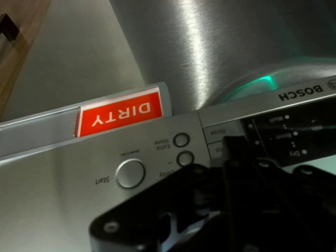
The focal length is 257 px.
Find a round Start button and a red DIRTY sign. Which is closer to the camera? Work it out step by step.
Round Start button: pixel (130, 173), depth ≈ 18.8 cm
Red DIRTY sign: pixel (120, 113), depth ≈ 23.7 cm
Compare the depths: 18.8 < 23.7
Closer: round Start button
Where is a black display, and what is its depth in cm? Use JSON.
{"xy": [325, 123], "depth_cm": 18.7}
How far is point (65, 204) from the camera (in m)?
0.185
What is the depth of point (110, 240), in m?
0.079
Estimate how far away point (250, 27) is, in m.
0.306
